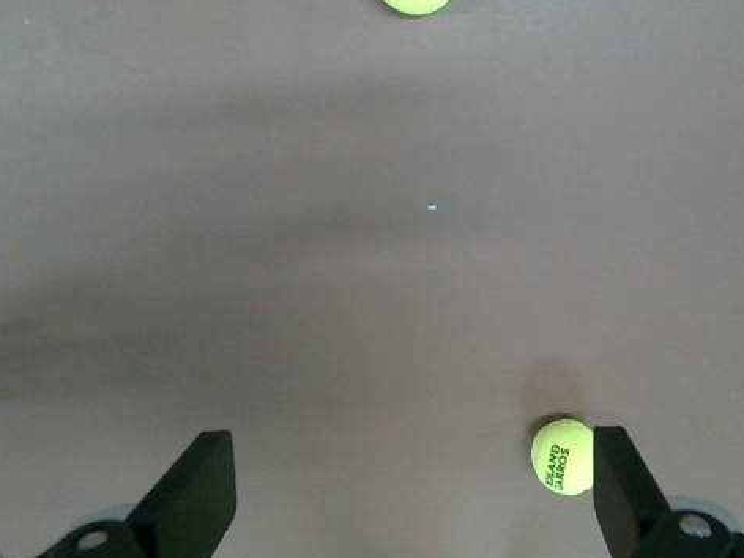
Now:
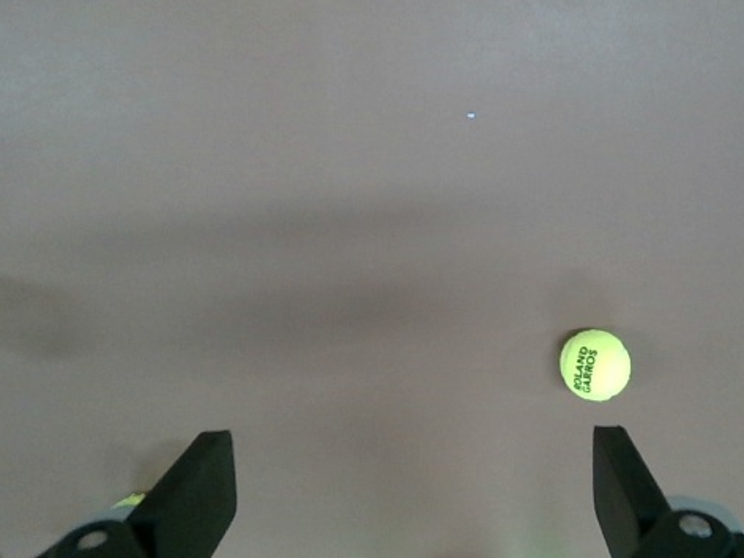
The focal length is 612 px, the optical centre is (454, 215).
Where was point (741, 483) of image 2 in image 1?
hidden
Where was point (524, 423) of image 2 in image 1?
[495, 505]
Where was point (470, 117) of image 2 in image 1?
[430, 209]
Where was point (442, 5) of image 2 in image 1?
[395, 90]
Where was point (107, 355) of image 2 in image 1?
[48, 463]
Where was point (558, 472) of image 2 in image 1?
[531, 547]
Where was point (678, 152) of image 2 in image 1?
[653, 237]
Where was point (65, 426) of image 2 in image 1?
[7, 535]
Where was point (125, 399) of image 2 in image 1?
[72, 505]
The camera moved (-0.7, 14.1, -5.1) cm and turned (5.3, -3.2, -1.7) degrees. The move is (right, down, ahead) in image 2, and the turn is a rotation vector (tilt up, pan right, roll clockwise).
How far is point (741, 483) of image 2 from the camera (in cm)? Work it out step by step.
In image 1: hidden, so can't triangulate
Depth: about 66.5 cm
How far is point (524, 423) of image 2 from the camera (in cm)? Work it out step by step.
In image 1: (495, 505)
Lens distortion: small
Without the rotation = (495, 505) rotated by (-5.3, 3.2, 1.7) degrees = (522, 581)
Disparity in y = 581 - 423 = 158 px
Pixels from centre = 581 - 215 = 366 px
Depth = (focal length * move down - pixels from centre * move ahead) / disparity = (612 * 14.1 - 366 * (-5.1)) / 158 = (8629.2 - (-1866.6)) / 158 = 10495.8 / 158 = 66.4 cm
